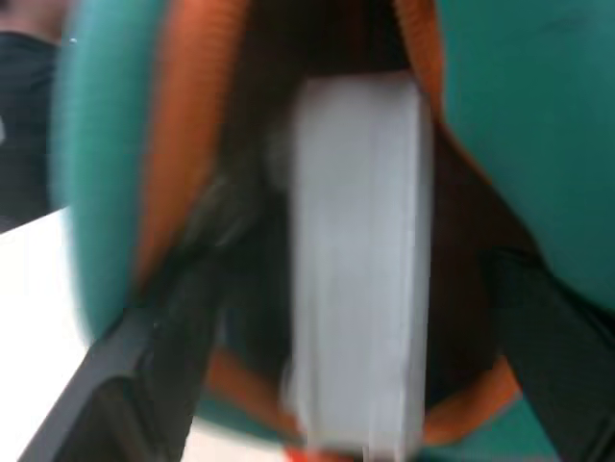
Find the white box. Give the pixel, then the depth in centimeters. Answer: (x=355, y=260), 8.3 centimeters
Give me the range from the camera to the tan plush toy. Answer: I don't see the tan plush toy anywhere in the frame.
If I'm looking through this camera, how far away is the point at (x=430, y=408)? Answer: About 9.9 centimeters
